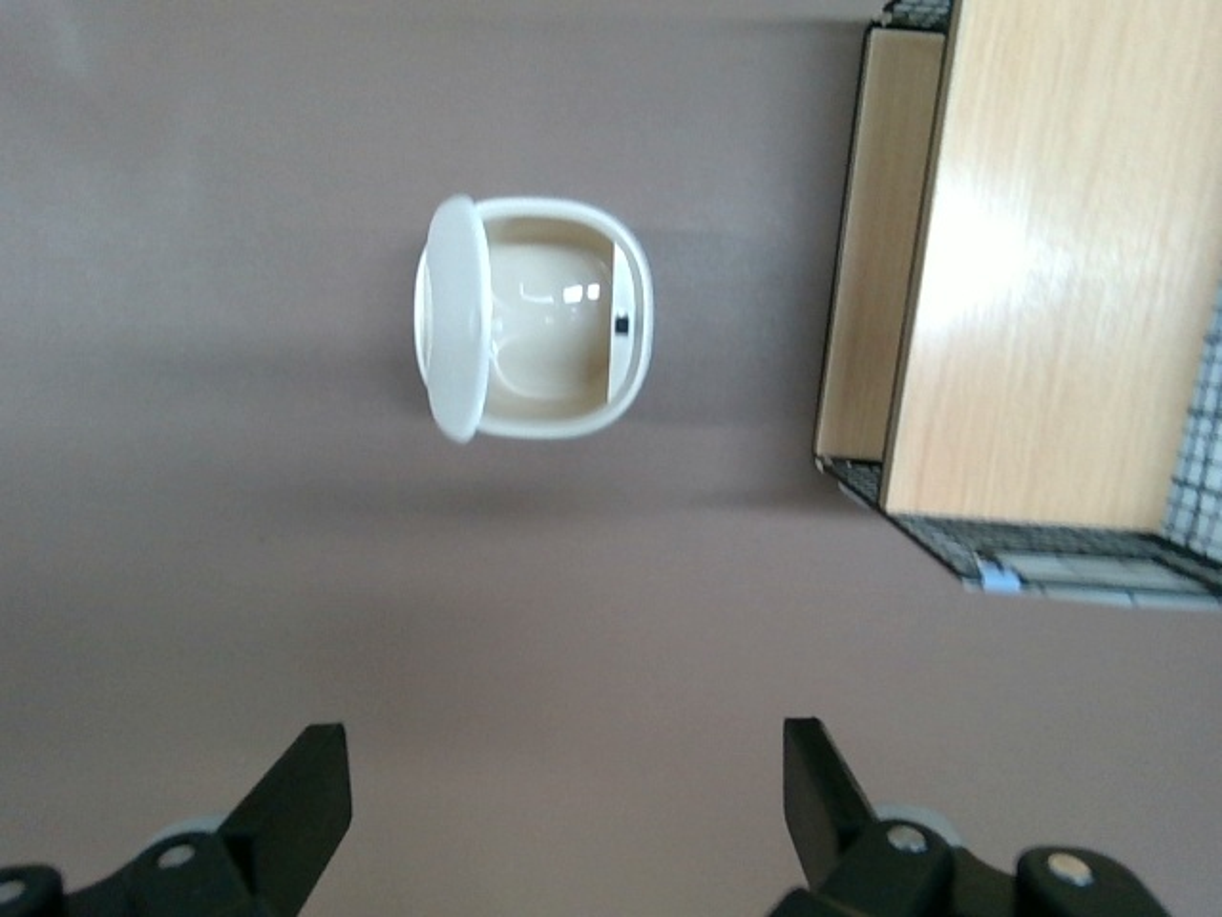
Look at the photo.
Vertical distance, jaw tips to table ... 16.0in.
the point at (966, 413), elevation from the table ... 6.4in.
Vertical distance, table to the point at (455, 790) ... 0.0in.
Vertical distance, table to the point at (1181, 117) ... 6.4in.
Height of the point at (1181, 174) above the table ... 6.4in.
